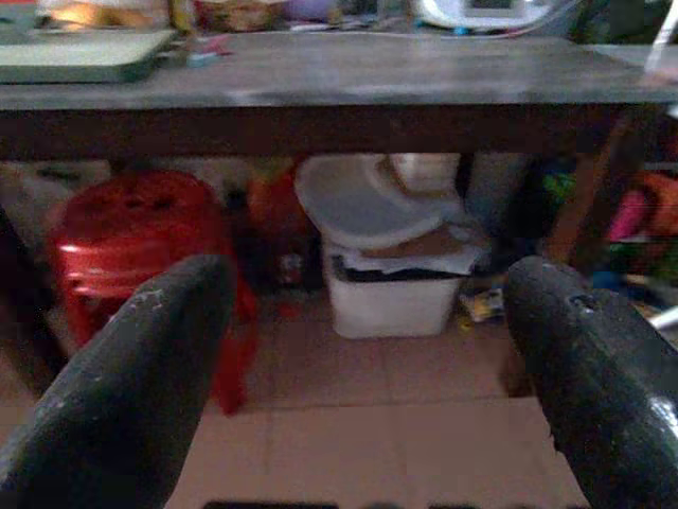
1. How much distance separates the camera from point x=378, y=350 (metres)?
approx. 1.07 metres
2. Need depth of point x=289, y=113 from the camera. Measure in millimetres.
approx. 514 millimetres
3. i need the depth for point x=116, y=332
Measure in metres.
approx. 0.07 metres
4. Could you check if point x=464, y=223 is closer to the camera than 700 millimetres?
no
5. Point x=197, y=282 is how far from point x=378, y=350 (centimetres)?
approx. 102 centimetres
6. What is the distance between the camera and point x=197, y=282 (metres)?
approx. 0.08 metres
